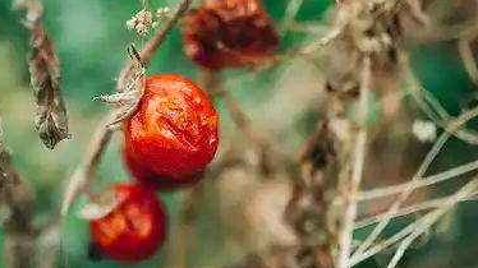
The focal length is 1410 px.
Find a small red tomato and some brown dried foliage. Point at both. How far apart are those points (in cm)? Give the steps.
Small red tomato: pixel (173, 128), depth ≈ 33.1 cm
Brown dried foliage: pixel (46, 83), depth ≈ 33.6 cm
Gap in the image plane ≈ 3.2 cm
Depth gap = 33.6 − 33.1 = 0.5 cm
Distance = √(gap in the image plane² + depth gap²) = √(3.2² + 0.5²) = 3.2 cm
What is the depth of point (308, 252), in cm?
39.9
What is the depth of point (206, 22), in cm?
36.7
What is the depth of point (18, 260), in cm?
39.6
